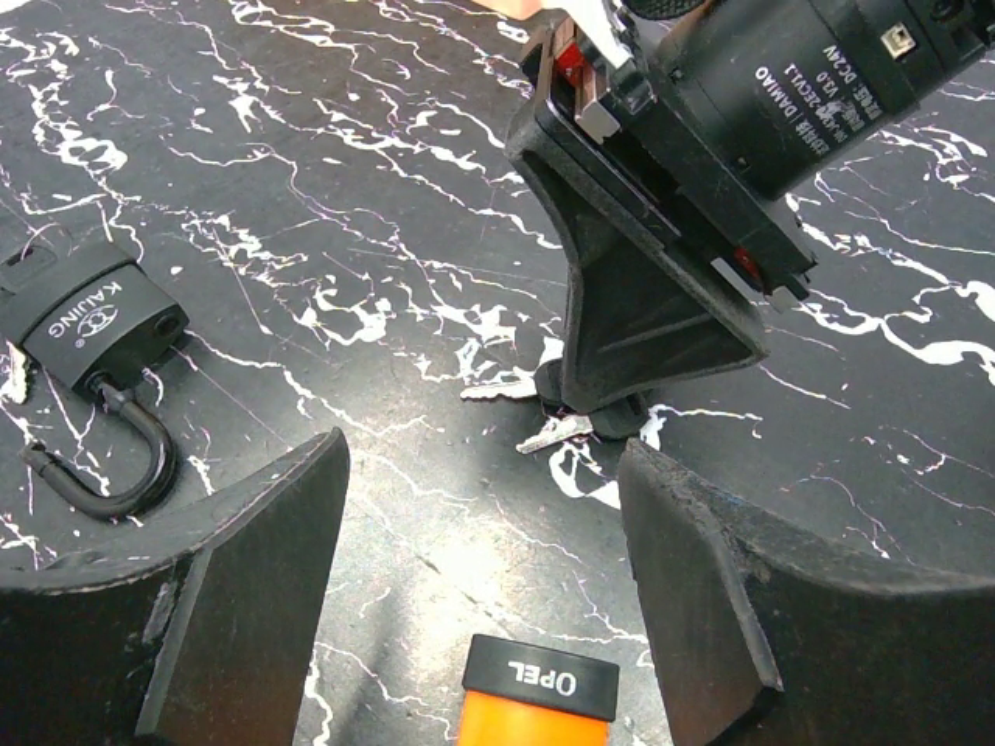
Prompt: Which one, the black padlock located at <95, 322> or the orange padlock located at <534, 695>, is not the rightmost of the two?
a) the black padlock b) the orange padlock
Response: a)

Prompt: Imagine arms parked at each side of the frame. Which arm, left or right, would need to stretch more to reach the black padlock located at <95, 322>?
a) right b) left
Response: a)

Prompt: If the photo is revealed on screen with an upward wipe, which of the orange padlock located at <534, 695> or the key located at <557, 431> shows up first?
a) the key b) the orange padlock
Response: b)

